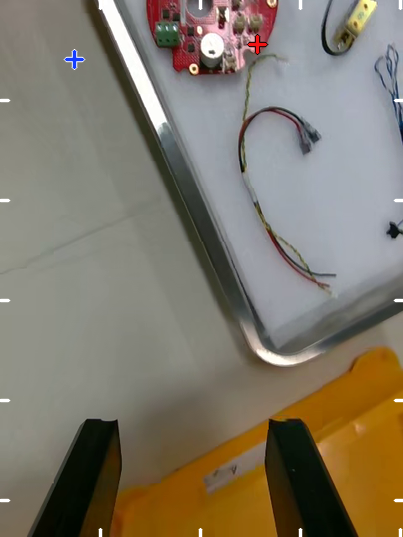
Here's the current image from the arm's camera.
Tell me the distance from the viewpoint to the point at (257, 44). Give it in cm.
23.4
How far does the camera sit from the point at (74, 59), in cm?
23.0
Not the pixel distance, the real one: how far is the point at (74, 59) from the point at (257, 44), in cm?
13.0
